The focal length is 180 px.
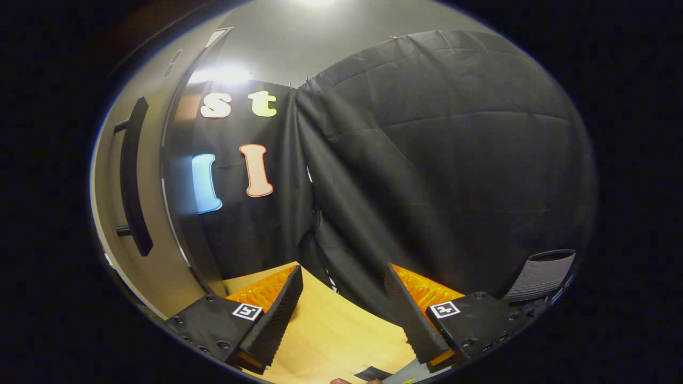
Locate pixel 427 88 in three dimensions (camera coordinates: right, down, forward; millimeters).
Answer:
(310, -447, 449)

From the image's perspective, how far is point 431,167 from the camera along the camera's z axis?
0.534 metres

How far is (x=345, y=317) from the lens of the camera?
1.424 ft

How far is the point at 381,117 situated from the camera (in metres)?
0.618

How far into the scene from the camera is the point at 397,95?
0.540m

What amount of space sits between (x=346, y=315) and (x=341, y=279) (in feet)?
1.555

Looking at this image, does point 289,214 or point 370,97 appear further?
point 289,214

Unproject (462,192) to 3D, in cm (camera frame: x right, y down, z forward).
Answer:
(40.3, -1.3, 47.1)

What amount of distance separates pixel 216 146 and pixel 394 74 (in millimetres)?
854

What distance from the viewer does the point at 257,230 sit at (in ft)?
2.495

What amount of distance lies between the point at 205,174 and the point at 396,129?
2.646 ft

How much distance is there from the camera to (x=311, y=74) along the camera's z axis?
99.3 cm

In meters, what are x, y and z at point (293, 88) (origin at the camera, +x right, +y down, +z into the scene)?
(-0.373, -0.919, 1.004)

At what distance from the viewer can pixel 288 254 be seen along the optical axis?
899mm

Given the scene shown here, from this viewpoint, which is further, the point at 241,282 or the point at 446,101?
the point at 241,282

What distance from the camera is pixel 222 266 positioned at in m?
0.599

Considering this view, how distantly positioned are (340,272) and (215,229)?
2.367 feet

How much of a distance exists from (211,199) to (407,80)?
966 mm

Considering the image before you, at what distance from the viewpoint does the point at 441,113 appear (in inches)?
17.73

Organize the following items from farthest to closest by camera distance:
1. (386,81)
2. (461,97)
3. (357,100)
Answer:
(357,100) > (386,81) > (461,97)

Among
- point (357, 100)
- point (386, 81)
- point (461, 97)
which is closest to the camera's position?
point (461, 97)

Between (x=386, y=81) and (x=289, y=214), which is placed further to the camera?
(x=289, y=214)

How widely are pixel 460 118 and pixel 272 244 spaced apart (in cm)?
105.1
